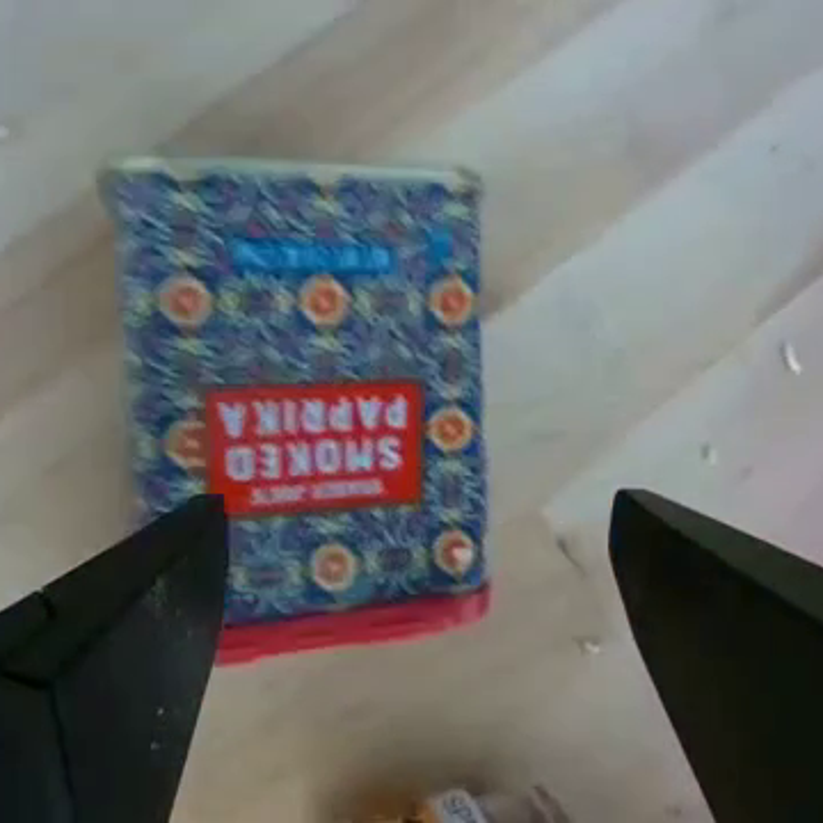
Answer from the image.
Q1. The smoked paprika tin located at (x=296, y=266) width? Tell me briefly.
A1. The smoked paprika tin located at (x=296, y=266) has a width of 6.1cm.

